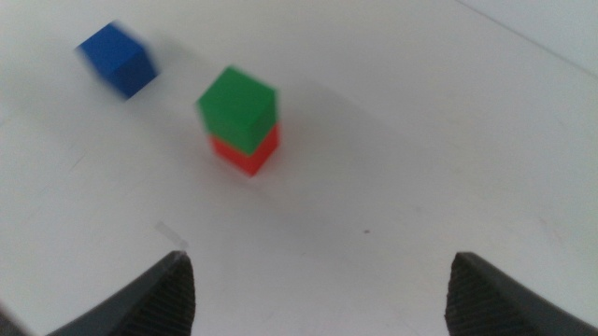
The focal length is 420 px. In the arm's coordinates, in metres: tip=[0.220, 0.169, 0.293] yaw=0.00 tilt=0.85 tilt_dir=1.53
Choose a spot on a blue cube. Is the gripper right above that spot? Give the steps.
Blue cube: pixel (117, 59)
Spot straight below the gripper: below the image
Error right in the image ≈ -0.182 m
Error up in the image ≈ 0.271 m
Image right, in the arm's axes = (cos(yaw), sin(yaw)) = (cos(0.00), sin(0.00)) = (1.000, 0.000)
Image up, in the arm's axes = (-sin(yaw), cos(yaw)) = (0.000, 1.000)
Move = error right × image right + error up × image up = -0.182 × (1.000, 0.000) + 0.271 × (0.000, 1.000) = (-0.182, 0.271) m
Goal = tip + move = (0.220, 0.169) + (-0.182, 0.271) = (0.038, 0.440) m
Distance to move = √((-0.182)² + 0.271²) = 0.326 m
Lined up (within 0.02 m)? 0.326 ≥ 0.02, so no
